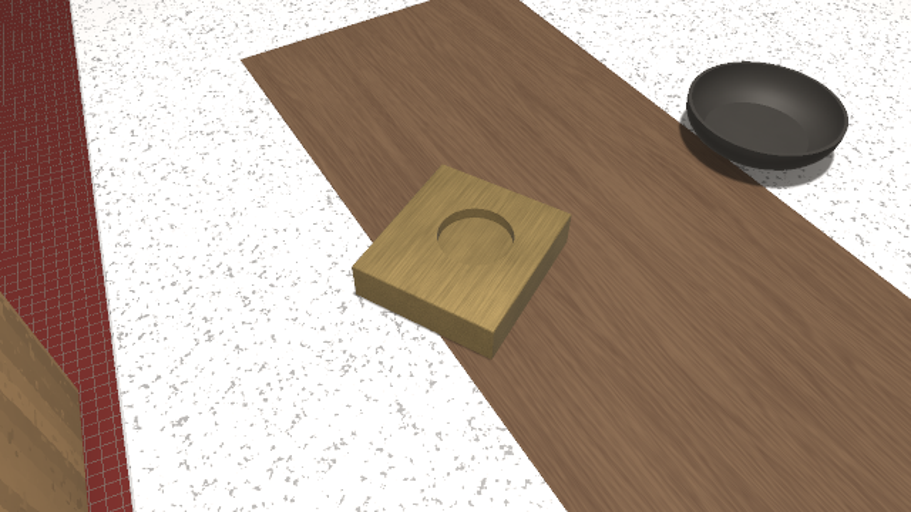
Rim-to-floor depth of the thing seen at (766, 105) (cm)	2.3
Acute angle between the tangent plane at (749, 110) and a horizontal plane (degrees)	1
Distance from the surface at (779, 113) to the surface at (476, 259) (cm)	26.2
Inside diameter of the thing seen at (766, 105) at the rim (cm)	9.7
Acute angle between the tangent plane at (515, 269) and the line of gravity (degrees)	90
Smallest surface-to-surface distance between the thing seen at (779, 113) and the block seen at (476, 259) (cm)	11.8
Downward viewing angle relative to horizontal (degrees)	49
